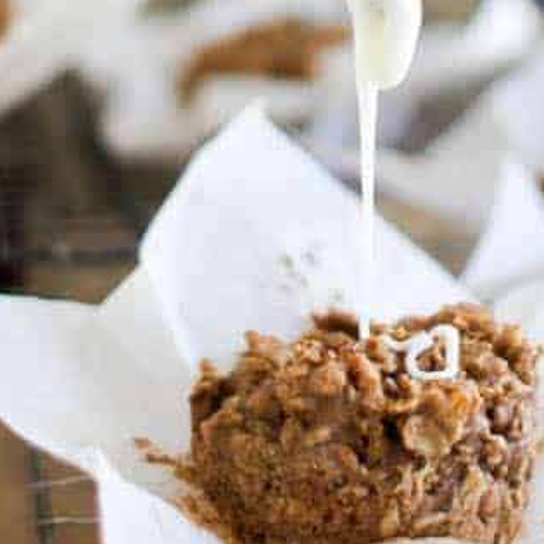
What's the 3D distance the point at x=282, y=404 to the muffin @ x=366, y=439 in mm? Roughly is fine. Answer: 18 millimetres.
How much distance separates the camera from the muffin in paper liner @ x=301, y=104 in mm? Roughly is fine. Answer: 721 millimetres.
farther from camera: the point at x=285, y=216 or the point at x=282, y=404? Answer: The point at x=285, y=216.
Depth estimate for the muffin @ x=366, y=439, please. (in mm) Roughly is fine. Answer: 492 millimetres.
